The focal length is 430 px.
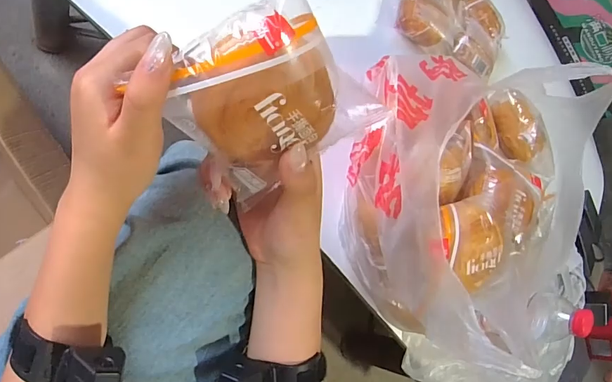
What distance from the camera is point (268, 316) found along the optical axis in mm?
319

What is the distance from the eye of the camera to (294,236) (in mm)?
260

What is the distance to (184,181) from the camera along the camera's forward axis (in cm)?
31.6

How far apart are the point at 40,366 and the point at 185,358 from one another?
0.11 meters

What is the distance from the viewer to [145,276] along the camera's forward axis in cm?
28.0

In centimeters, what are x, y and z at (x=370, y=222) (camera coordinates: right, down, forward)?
(6.4, 3.0, 42.6)

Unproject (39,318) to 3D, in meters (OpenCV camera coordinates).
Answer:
(-0.159, 0.081, 0.220)

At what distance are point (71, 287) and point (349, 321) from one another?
2.884 ft

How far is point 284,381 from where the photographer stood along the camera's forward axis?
315mm

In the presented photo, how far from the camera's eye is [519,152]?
0.46 meters

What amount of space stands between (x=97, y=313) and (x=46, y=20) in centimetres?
63.6

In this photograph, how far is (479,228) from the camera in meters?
0.34

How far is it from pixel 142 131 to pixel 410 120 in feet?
0.89

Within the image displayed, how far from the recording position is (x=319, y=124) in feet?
0.74

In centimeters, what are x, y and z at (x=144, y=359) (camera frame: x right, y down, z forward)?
(-11.0, 12.2, 27.7)

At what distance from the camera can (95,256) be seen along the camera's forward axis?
0.23 meters
